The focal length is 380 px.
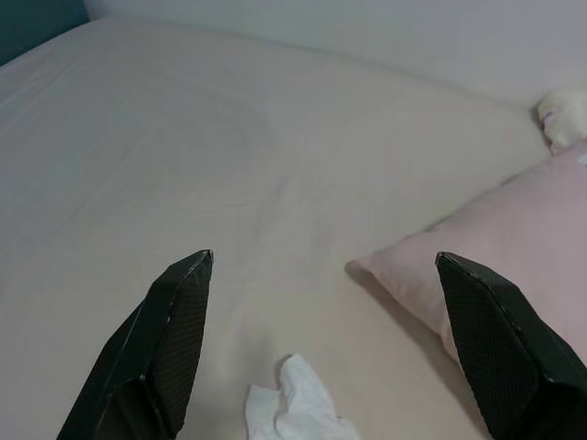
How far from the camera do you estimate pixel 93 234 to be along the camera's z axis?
0.44m

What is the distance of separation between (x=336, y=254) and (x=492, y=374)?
1.160 ft

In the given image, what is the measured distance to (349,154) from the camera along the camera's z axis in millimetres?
577

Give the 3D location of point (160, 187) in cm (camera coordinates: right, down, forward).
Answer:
(-17.4, -4.3, 49.6)

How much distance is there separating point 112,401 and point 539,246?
33.7 cm

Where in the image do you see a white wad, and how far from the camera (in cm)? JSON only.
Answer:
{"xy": [299, 411], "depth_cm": 30.4}

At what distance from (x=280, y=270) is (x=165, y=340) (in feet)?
1.12

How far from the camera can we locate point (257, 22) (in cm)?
83.7

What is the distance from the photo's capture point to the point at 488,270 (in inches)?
3.72

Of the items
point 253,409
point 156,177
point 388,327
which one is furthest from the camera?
point 156,177

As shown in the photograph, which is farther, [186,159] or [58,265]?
[186,159]

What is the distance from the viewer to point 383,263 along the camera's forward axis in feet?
1.16

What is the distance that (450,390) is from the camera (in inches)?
13.16

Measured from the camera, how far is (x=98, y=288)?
0.39m

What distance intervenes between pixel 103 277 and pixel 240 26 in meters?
0.68

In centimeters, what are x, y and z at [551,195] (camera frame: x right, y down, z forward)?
(24.7, -2.3, 36.3)

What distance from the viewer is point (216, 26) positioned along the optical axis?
865mm

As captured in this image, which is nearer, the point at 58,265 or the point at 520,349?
the point at 520,349
